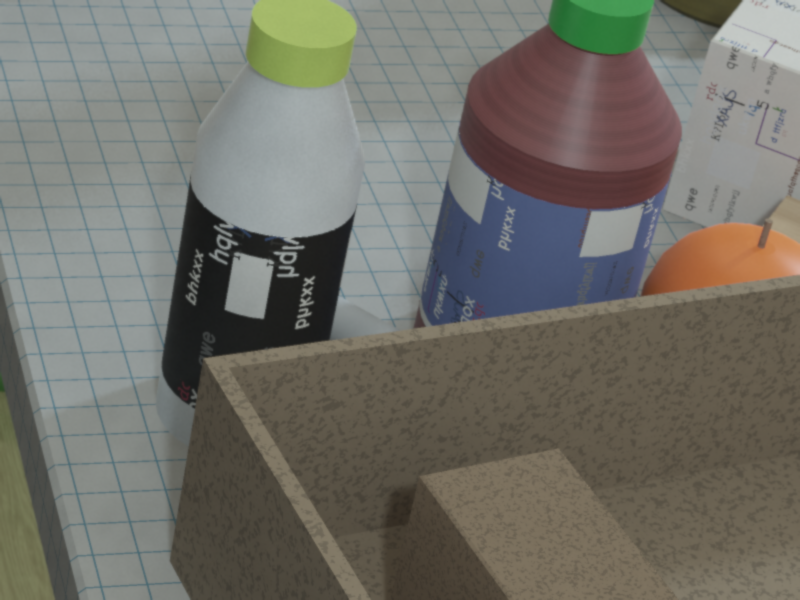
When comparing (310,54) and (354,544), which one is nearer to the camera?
(310,54)

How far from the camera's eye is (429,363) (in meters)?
0.734

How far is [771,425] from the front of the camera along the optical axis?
2.692ft

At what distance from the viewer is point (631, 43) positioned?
77.4 centimetres

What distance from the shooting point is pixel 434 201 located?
0.924 metres

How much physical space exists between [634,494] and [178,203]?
200 millimetres

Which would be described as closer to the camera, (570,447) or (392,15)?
(570,447)

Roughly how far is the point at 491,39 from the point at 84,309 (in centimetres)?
26.0

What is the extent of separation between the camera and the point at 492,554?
68.3 centimetres

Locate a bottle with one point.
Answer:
(554,171)

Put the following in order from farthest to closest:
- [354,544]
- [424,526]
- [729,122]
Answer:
1. [729,122]
2. [354,544]
3. [424,526]

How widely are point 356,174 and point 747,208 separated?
0.764ft

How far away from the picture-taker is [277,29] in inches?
28.28

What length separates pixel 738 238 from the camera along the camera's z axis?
0.828 meters

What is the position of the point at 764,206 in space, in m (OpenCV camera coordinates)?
(0.132, -0.034, 0.927)

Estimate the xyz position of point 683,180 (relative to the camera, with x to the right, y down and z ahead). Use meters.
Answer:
(0.104, -0.044, 0.936)

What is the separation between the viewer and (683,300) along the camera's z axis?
0.767 m
